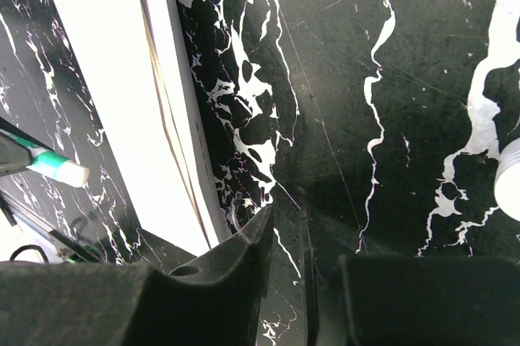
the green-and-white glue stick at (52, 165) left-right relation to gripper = left
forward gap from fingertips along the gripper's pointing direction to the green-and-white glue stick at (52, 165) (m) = 0.083
